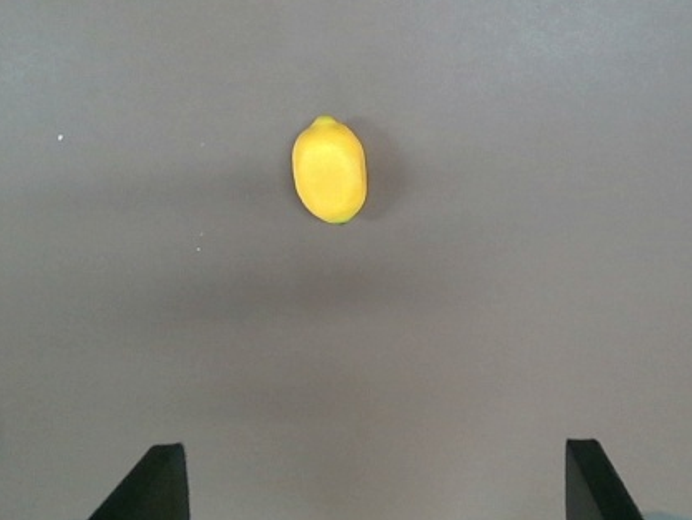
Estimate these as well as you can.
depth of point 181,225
61.7 cm.
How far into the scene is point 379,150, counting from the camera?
57.0 cm.
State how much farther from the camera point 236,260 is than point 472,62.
8.1 cm.
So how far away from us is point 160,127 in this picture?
59.5 cm.
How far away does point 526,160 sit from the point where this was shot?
55.1 cm.
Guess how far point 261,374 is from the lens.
64.5 cm.
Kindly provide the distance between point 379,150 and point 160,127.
20.0 cm.
